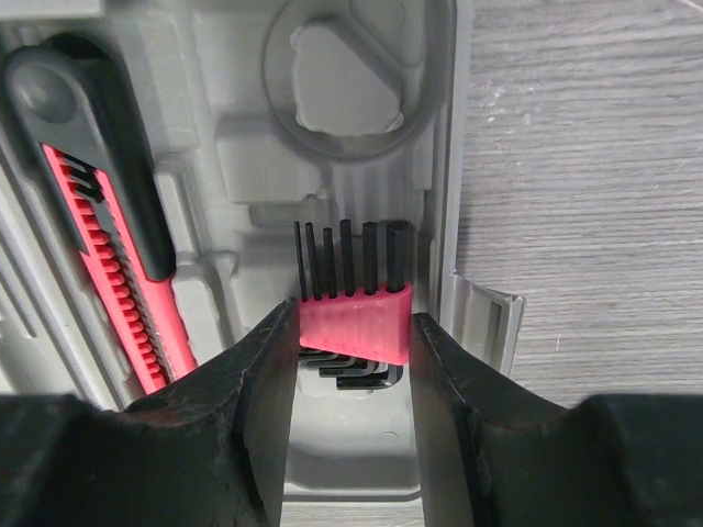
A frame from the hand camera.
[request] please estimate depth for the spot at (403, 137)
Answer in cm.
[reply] Approximately 14 cm.
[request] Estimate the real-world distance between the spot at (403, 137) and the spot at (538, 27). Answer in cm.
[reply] Somewhere around 4 cm.
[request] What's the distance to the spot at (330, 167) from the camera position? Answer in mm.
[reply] Somewhere near 138 mm.
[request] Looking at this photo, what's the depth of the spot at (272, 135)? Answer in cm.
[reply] Roughly 13 cm from the viewpoint.
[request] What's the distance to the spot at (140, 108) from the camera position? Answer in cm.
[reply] It's roughly 13 cm from the lens.
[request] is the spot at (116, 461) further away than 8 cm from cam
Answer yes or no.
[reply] No
